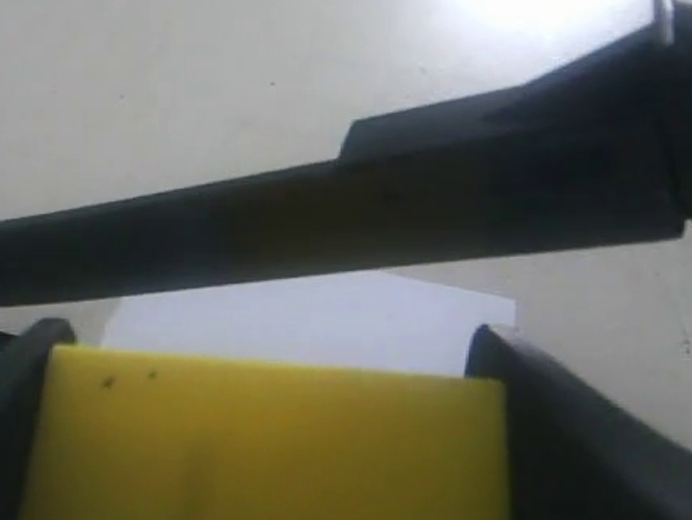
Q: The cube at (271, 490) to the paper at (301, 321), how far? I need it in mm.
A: 165 mm
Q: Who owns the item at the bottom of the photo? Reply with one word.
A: Unknown
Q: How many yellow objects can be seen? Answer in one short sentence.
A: There is one yellow object.
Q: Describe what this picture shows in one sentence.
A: A yellow block-like object sits between dark gripper fingers, with a long black bar crossing above it over a pale surface and a white sheet.
